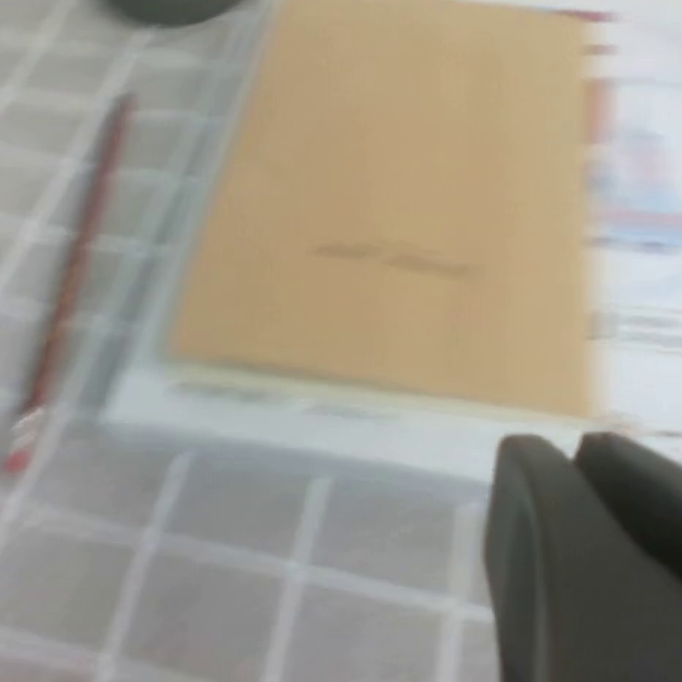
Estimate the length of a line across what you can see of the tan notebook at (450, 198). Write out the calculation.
Physical size ~ 13.7 cm
Edge pixels: (224, 166), (585, 218)
Size in the image = sqrt((585 - 224)**2 + (218 - 166)**2) = 365 px
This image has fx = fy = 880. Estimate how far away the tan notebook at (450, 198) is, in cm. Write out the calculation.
Distance = focal length * physical size / size in the image = 880 * 13.7 / 365 = 33.0 cm
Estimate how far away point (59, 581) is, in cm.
27.9
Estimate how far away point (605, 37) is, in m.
0.402
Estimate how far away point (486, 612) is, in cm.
26.5
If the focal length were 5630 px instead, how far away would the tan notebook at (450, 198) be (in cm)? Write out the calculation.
Distance = focal length * physical size / size in the image = 5630 * 13.7 / 365 = 211.3 cm
